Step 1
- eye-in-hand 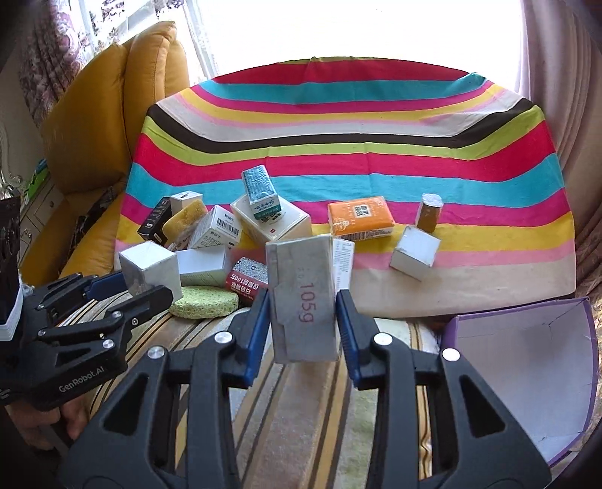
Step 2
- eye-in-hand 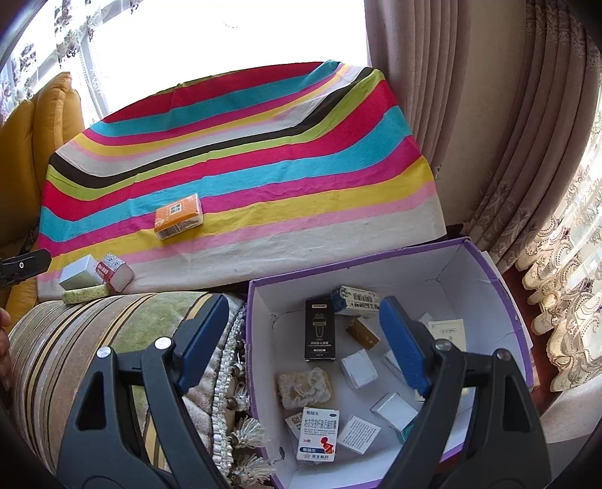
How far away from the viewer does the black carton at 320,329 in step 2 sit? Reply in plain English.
Looks like 27.8cm.
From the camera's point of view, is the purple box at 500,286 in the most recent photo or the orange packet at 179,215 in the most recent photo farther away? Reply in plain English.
Probably the orange packet.
